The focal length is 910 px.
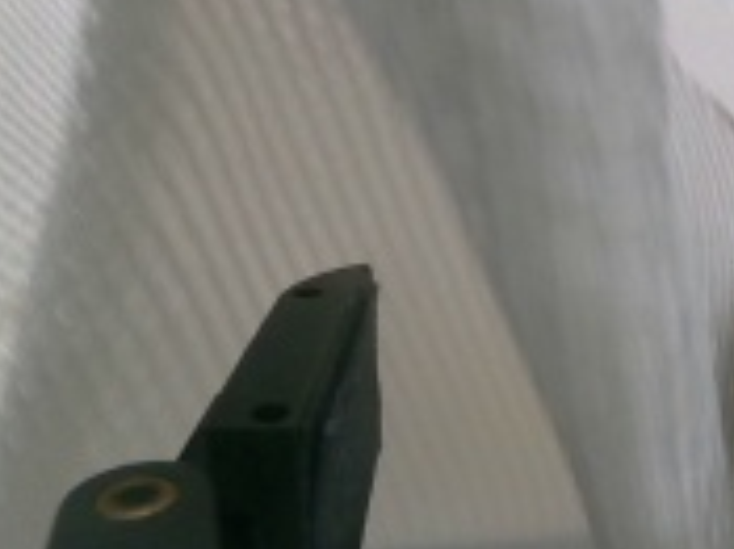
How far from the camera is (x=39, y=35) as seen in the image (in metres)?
0.221

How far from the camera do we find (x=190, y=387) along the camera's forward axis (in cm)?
14.9

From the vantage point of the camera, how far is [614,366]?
0.287 ft

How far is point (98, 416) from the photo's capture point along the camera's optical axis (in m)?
0.145

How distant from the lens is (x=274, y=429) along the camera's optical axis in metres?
0.070

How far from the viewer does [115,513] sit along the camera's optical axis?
0.067 meters

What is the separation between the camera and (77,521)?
0.066 m

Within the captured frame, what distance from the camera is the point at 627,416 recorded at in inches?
3.48

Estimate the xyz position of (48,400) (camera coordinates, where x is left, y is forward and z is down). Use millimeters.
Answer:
(47, 144, 19)

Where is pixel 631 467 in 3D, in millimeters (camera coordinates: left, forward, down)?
(-27, 90, 20)

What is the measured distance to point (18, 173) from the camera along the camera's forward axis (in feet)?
0.645
